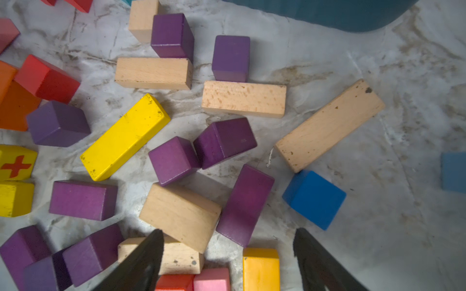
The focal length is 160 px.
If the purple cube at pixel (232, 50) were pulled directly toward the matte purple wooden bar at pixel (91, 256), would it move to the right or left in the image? left
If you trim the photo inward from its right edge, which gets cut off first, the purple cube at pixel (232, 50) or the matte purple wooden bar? the purple cube
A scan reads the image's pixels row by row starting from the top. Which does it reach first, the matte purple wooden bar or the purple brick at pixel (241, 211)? the purple brick
